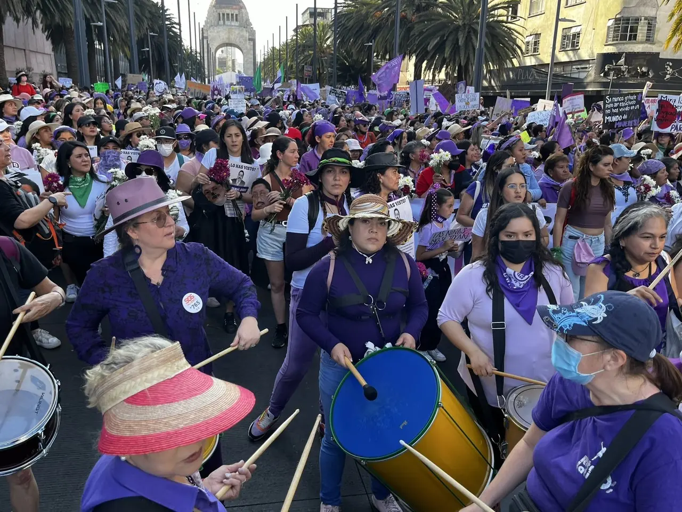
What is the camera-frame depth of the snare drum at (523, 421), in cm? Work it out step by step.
Opposite edges: (533, 383), (507, 454)
True span across the line of sight ≈ 39.2 cm
Apparent span = √((533 - 507)² + (454 - 383)²) = 76 px
Focal length ≈ 540 px
Depth = focal length · true span / apparent span = 540 · 39.2 / 76 = 278.5 cm
